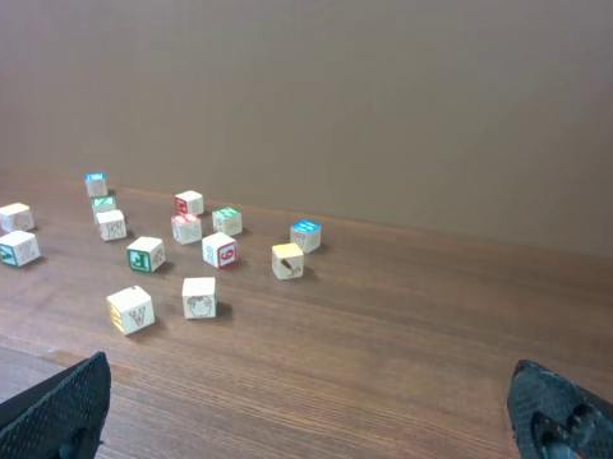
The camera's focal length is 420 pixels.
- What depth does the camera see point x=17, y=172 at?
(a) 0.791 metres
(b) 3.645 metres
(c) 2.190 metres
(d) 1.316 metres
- (a) 0.791 metres
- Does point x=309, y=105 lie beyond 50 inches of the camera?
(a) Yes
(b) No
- (b) No
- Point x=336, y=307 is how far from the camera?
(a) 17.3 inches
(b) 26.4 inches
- (a) 17.3 inches
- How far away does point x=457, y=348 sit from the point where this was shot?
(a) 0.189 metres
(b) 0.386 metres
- (b) 0.386 metres
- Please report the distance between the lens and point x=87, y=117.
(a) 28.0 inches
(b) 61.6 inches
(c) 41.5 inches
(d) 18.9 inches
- (a) 28.0 inches
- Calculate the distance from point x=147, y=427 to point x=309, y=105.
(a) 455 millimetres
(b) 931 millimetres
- (a) 455 millimetres
